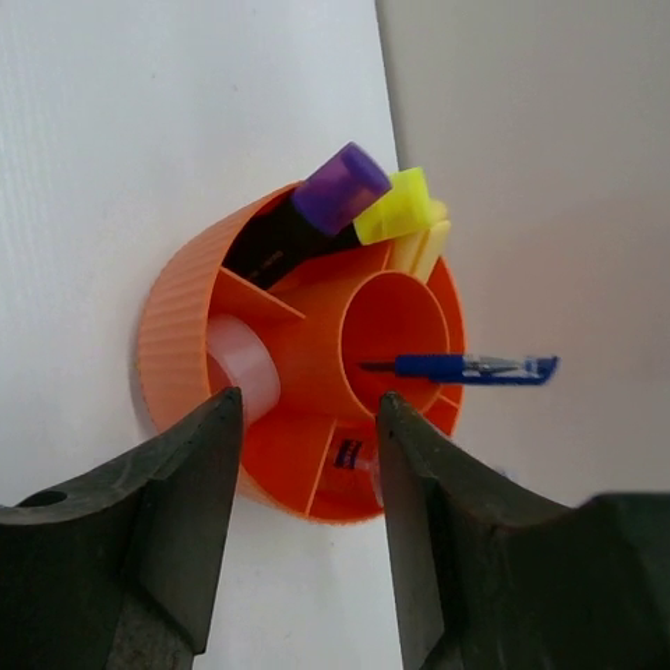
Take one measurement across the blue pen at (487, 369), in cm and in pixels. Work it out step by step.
Actual size ≈ 7.7 cm
Opposite edges: (365, 369), (556, 369)
Size in pixels = 556 - 365 = 191 px
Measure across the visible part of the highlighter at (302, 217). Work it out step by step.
Actual size ≈ 2.6 cm
Opposite edges: (286, 196), (325, 246)
Size in pixels = sqrt((325 - 286)^2 + (246 - 196)^2) = 63 px
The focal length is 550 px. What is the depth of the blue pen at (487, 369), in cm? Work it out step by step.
Distance = focal length * actual size / size in pixels = 550 * 7.7 / 191 = 22.2 cm
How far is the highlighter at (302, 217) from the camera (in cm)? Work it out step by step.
Distance = focal length * actual size / size in pixels = 550 * 2.6 / 63 = 22.7 cm
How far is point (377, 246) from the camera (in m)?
0.249
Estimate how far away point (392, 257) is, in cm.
24.9
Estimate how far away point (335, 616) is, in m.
0.338
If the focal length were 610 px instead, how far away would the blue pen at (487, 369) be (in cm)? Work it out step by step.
Distance = focal length * actual size / size in pixels = 610 * 7.7 / 191 = 24.6 cm
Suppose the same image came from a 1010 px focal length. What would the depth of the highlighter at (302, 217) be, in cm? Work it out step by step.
Distance = focal length * actual size / size in pixels = 1010 * 2.6 / 63 = 41.7 cm
